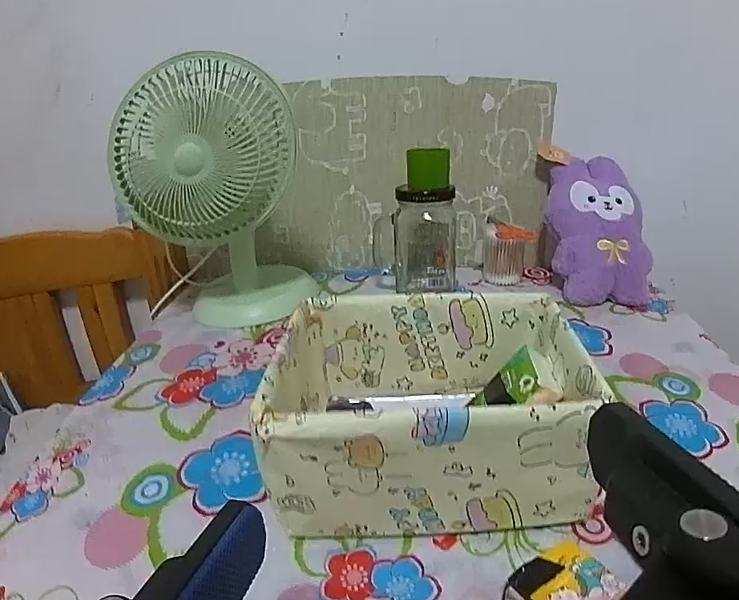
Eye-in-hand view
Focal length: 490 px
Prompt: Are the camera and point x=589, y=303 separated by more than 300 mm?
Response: Yep

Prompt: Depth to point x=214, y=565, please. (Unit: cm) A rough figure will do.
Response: Around 8 cm

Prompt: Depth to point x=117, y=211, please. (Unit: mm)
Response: Around 738 mm

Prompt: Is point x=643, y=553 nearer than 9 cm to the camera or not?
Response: Yep

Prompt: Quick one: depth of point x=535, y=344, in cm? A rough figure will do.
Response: Around 37 cm

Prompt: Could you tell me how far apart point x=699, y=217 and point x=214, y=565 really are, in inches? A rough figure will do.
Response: Around 32 in

